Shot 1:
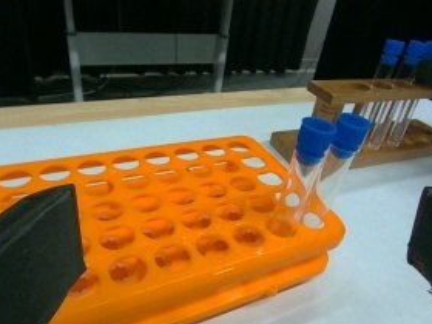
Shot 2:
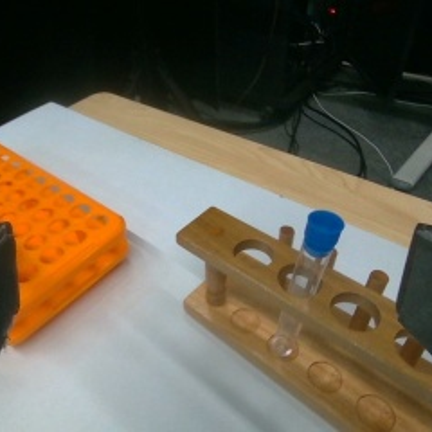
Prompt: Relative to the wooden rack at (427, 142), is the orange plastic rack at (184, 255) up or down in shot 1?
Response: Down.

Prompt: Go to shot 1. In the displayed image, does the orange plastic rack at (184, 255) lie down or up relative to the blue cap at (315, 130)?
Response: Down.

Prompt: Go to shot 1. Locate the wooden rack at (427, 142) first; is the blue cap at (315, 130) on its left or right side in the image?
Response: Left.

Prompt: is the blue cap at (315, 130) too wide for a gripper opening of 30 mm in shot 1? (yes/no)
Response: No.

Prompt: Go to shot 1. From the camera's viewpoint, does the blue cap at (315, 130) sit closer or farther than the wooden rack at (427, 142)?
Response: Closer.

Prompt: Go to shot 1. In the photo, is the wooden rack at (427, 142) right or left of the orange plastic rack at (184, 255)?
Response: Right.

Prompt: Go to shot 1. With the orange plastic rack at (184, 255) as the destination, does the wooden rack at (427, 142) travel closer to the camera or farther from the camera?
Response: Closer.

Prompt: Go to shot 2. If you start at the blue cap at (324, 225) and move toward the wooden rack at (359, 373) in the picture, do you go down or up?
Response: Down.

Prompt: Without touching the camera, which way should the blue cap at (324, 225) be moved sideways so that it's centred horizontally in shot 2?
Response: Left.

